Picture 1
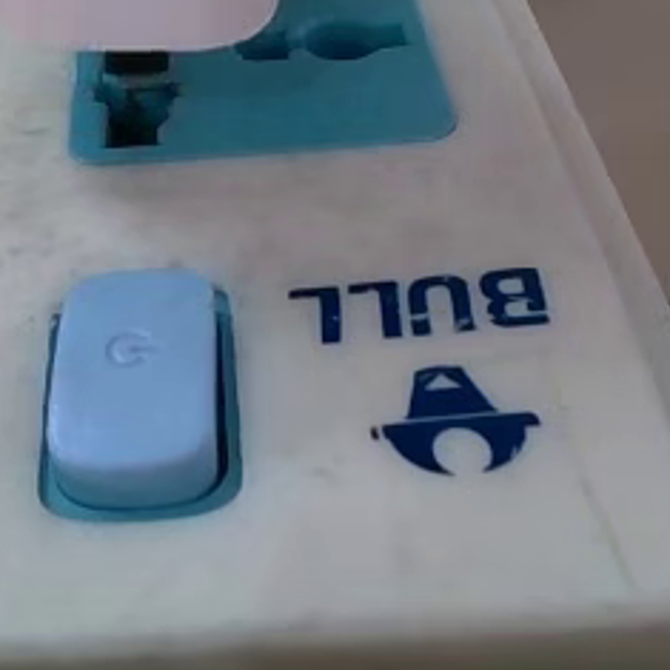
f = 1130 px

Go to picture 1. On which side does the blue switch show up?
Left
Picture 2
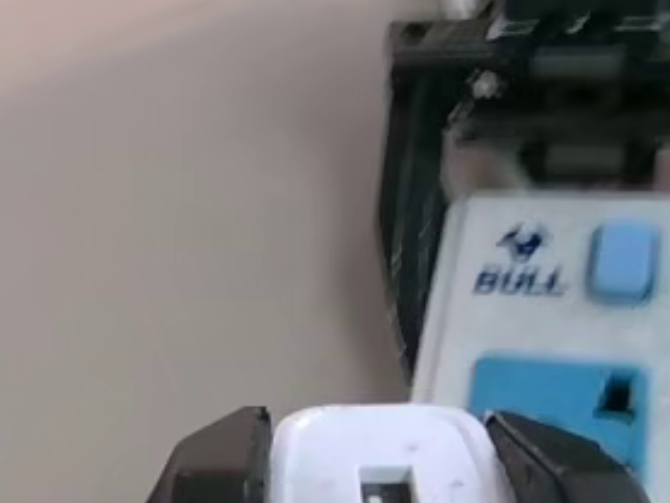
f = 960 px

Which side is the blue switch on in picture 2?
Right
